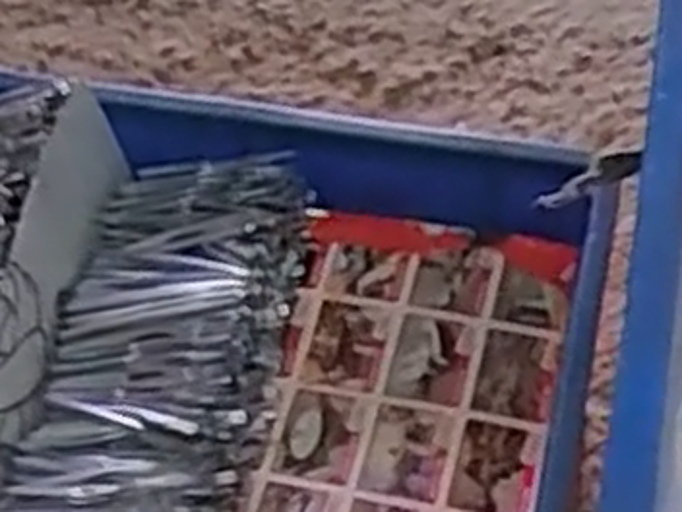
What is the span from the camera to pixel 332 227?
81.4cm

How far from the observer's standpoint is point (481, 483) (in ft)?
2.415

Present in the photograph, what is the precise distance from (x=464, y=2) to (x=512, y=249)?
45.7 centimetres

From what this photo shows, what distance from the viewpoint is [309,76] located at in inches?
48.07

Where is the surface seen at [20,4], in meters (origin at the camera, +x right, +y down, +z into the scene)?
(-0.266, -0.208, 1.218)

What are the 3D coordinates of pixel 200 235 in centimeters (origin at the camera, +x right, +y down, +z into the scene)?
(-7.6, -1.0, 77.4)

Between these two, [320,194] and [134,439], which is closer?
[134,439]

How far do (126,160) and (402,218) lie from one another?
0.157m

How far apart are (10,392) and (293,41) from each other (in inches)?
22.61

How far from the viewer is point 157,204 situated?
79.4 cm

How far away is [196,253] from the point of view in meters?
0.768

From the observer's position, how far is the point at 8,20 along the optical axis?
3.995ft

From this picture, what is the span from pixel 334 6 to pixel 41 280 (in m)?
0.558

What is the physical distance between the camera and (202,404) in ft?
2.304

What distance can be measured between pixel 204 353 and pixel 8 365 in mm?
96

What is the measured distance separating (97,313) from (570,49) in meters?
0.590

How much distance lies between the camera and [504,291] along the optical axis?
787mm

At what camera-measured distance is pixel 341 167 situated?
0.787m

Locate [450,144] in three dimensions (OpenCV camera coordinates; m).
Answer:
(0.059, -0.060, 0.768)
